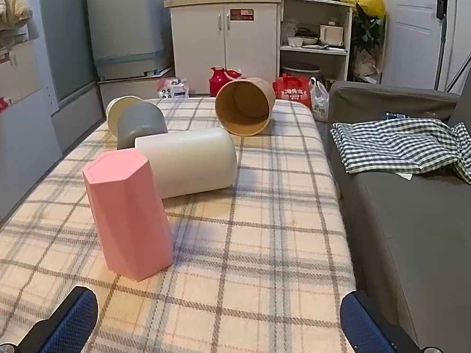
**In a horizontally flipped copy of this photo, which side would the pink cup at pixel (126, 205) be on compared with the brown paper cup at pixel (245, 104), left or right?**
Right

**Would a robot that believes the brown paper cup at pixel (245, 104) is further right than the pink cup at pixel (126, 205) in this view be mistaken?**
No

**If a sensor reports each object's distance from the lens in meters, which reading would be higher, the brown paper cup at pixel (245, 104) or the pink cup at pixel (126, 205)?**
The brown paper cup

**A time-of-flight sensor at the camera times light round trips. Which gives the shorter round trip: the brown paper cup at pixel (245, 104) or the pink cup at pixel (126, 205)?**
The pink cup

